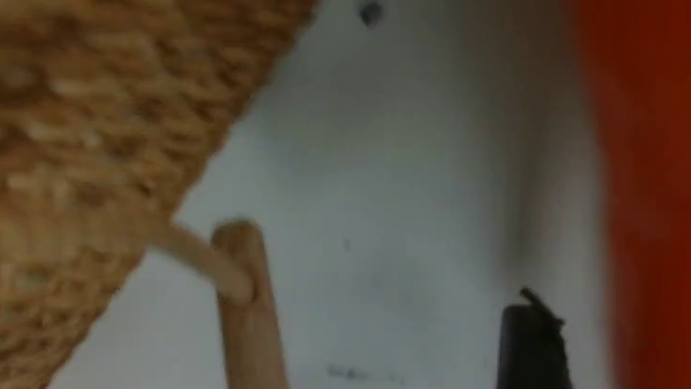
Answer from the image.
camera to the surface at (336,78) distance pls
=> ~13.4 centimeters
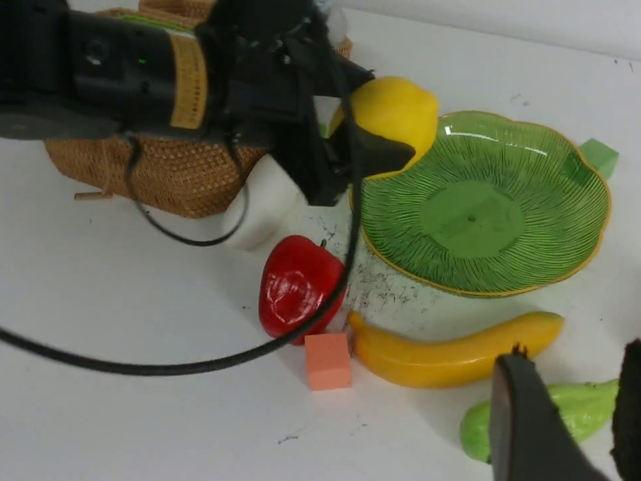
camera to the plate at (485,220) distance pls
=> ~62.0 centimeters
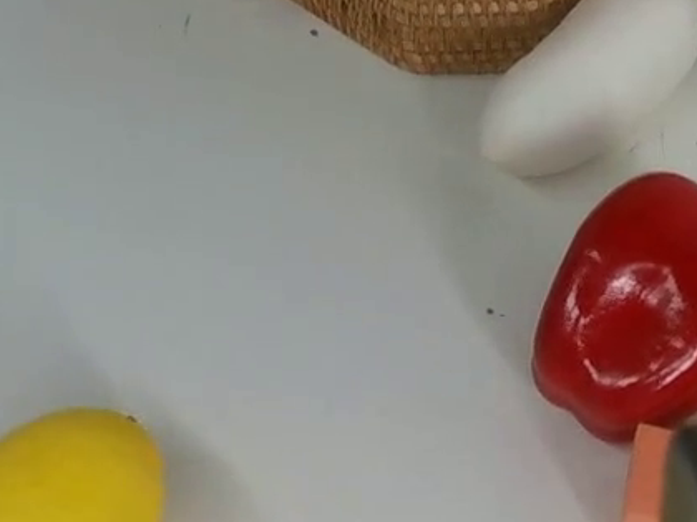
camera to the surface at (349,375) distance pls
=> ~58.3 centimeters
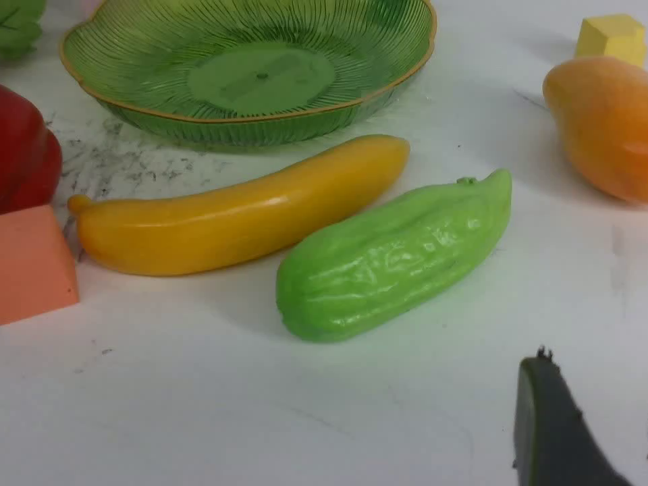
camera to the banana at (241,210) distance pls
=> ~29.0 centimeters
